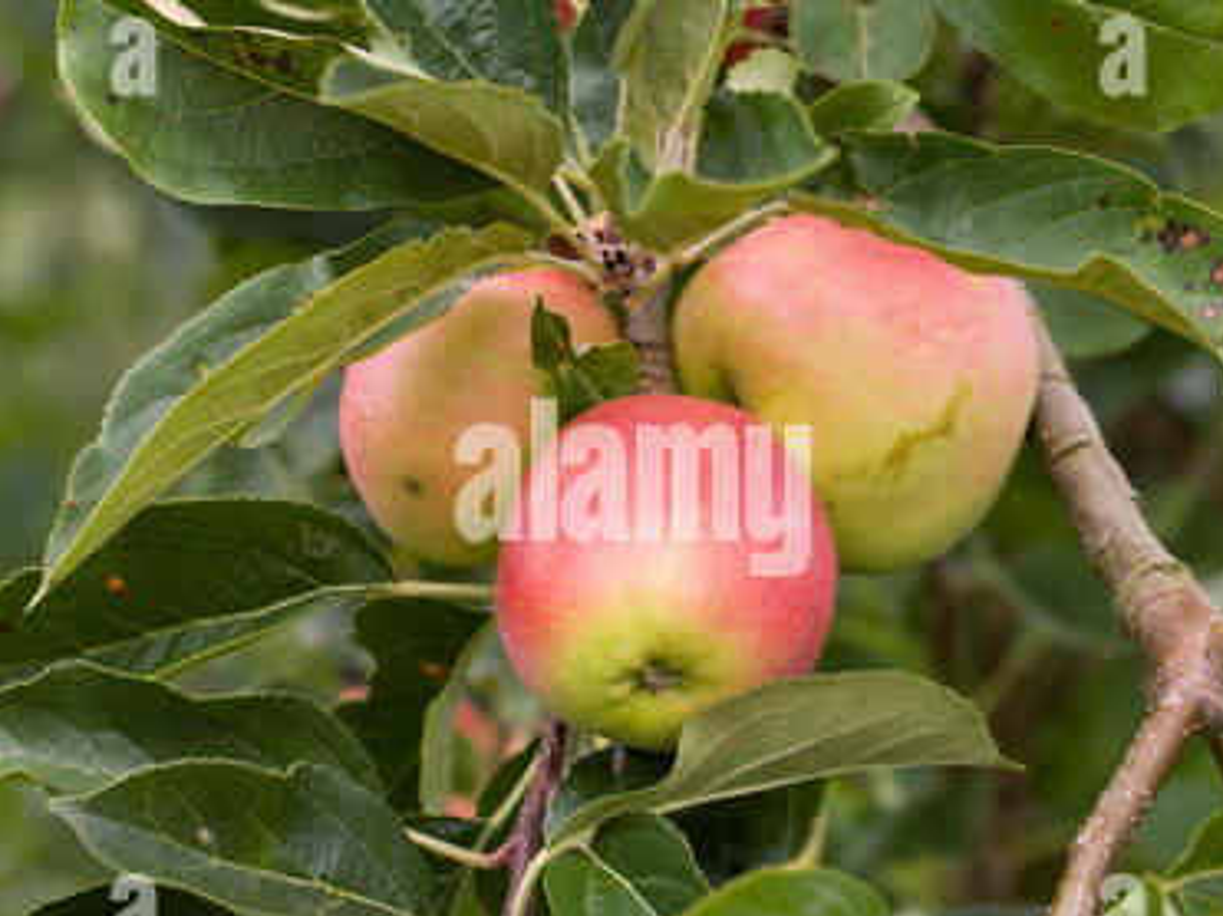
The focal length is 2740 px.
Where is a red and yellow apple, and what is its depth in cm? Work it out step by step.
Position in the image: (868, 377)
Edge pixels: (723, 252), (1000, 486)
Apparent size = sqrt((1000 - 723)^2 + (486 - 252)^2) = 363 px
Physical size: about 7.4 cm
Depth = focal length * physical size / apparent size = 2740 * 7.4 / 363 = 55.9 cm
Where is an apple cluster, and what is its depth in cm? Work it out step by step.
Position in the image: (743, 380)
Edge pixels: (400, 545), (1033, 367)
Apparent size = sqrt((1033 - 400)^2 + (545 - 367)^2) = 658 px
Physical size: about 13.4 cm
Depth = focal length * physical size / apparent size = 2740 * 13.4 / 658 = 55.8 cm
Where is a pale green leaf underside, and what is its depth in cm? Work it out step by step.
Position in the image: (255, 383)
Edge pixels: (47, 545), (502, 225)
Apparent size = sqrt((502 - 47)^2 + (545 - 225)^2) = 556 px
Physical size: about 10.4 cm
Depth = focal length * physical size / apparent size = 2740 * 10.4 / 556 = 51.3 cm
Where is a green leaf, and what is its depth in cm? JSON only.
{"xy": [1056, 225], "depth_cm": 53.2}
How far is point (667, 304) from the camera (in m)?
0.588
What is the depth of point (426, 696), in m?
0.636
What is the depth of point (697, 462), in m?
0.525
